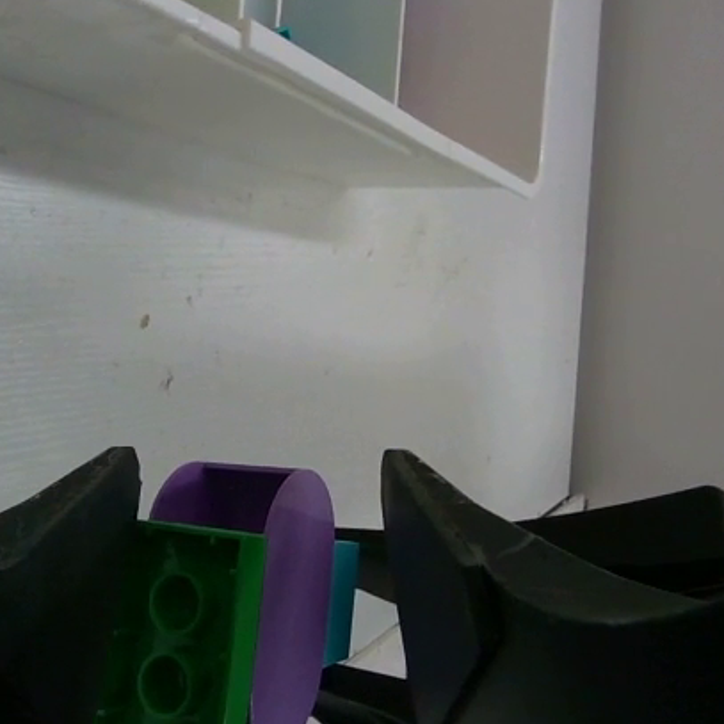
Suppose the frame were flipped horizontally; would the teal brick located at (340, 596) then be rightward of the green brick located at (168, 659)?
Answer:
no
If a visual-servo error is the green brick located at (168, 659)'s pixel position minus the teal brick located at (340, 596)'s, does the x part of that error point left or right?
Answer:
left
